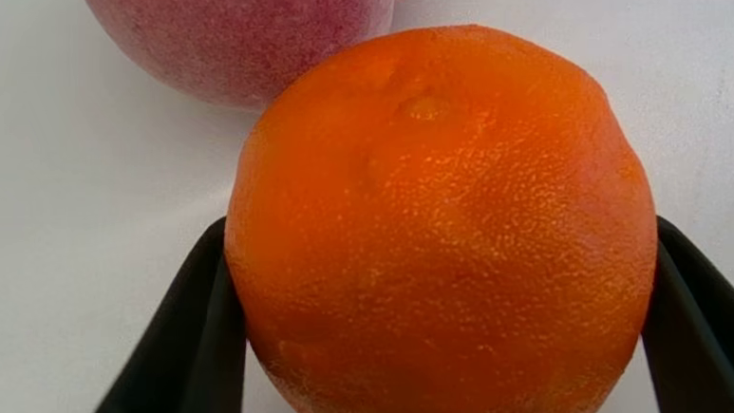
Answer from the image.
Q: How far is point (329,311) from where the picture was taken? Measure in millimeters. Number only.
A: 81
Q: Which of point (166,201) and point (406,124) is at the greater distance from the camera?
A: point (166,201)
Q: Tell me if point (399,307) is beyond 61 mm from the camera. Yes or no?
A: yes
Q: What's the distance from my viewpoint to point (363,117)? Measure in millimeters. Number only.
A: 85
